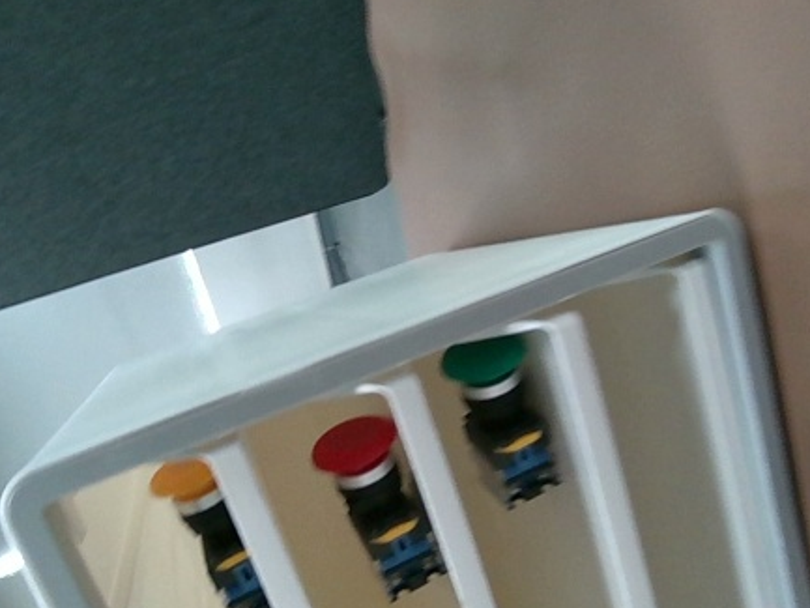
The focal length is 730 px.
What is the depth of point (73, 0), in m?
2.221
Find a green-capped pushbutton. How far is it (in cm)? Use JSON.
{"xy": [485, 361], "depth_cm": 31.2}
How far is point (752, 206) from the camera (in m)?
0.290
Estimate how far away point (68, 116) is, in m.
2.352
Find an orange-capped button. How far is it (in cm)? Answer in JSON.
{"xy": [186, 481], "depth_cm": 29.7}
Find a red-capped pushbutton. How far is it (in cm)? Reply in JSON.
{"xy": [358, 453], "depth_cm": 30.4}
